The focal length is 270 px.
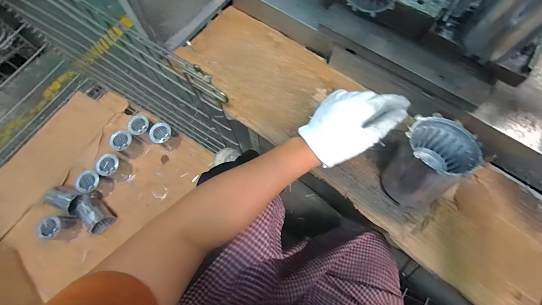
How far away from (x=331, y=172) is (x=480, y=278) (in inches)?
10.41

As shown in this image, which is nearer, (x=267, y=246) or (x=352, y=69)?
(x=267, y=246)

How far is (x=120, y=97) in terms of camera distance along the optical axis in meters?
1.271

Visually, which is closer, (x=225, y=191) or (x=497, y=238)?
(x=225, y=191)

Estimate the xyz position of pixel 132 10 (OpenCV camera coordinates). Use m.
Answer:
(-0.228, -0.235, 0.450)

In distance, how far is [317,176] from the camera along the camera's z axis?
1.542 feet

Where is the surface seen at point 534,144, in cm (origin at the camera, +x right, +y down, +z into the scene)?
(42.4, -1.2, 43.5)

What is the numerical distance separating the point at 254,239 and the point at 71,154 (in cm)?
113.2

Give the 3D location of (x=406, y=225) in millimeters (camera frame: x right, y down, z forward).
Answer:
(216, 116, 433)

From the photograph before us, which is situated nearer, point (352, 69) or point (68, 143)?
point (352, 69)

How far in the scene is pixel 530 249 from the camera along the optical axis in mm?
407

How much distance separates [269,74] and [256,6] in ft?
0.521

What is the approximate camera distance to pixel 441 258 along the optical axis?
418 mm

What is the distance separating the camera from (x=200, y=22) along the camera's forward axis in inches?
24.51

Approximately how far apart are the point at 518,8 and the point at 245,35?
43.6 cm

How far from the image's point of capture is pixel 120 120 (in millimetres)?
1219

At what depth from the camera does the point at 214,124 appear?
67.1 cm

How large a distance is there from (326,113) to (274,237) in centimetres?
22.7

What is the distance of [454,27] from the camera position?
0.422 metres

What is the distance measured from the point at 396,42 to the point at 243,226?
378 mm

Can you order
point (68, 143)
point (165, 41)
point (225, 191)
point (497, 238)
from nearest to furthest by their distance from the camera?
point (225, 191) < point (497, 238) < point (165, 41) < point (68, 143)

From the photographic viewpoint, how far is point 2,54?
4.284 feet

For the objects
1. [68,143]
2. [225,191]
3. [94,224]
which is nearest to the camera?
[225,191]
